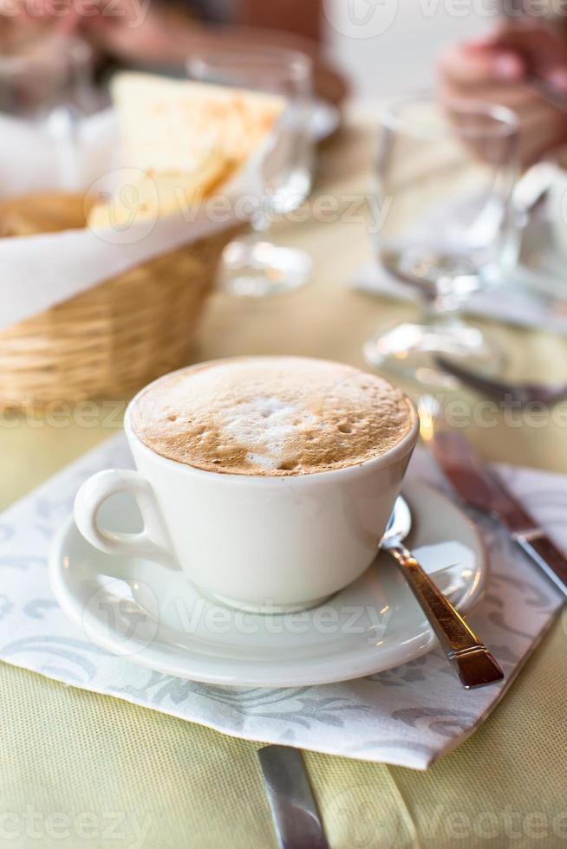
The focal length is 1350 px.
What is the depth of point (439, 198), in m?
0.71
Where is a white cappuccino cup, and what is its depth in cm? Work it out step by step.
Pixel: (251, 523)
Opposite edges: (74, 518), (384, 526)
Size in pixels = sqrt((384 - 74)**2 + (526 - 518)**2) = 310 px
Physical size ~ 10.1 cm
Depth = focal length * physical size / size in pixels = 1350 * 10.1 / 310 = 44.0 cm
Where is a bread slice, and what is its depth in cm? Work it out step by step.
Pixel: (180, 143)
Opposite edges: (88, 219), (262, 93)
Size in pixels = sqrt((262 - 88)**2 + (219 - 93)**2) = 215 px
Physical size ~ 11.3 cm
Depth = focal length * physical size / size in pixels = 1350 * 11.3 / 215 = 71.0 cm
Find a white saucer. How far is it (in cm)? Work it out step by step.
Pixel: (264, 639)
Opposite edges: (70, 615), (479, 594)
Size in pixels = sqrt((479 - 70)**2 + (615 - 594)**2) = 410 px
Physical size ~ 13.4 cm
Depth = focal length * physical size / size in pixels = 1350 * 13.4 / 410 = 44.1 cm
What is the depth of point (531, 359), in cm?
69.9
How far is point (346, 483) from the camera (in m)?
0.43
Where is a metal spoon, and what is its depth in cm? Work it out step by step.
Pixel: (439, 608)
Opposite edges: (389, 521), (485, 684)
Size in pixels = sqrt((485 - 389)**2 + (684 - 521)**2) = 189 px
Physical size ~ 6.0 cm
Depth = focal length * physical size / size in pixels = 1350 * 6.0 / 189 = 42.9 cm
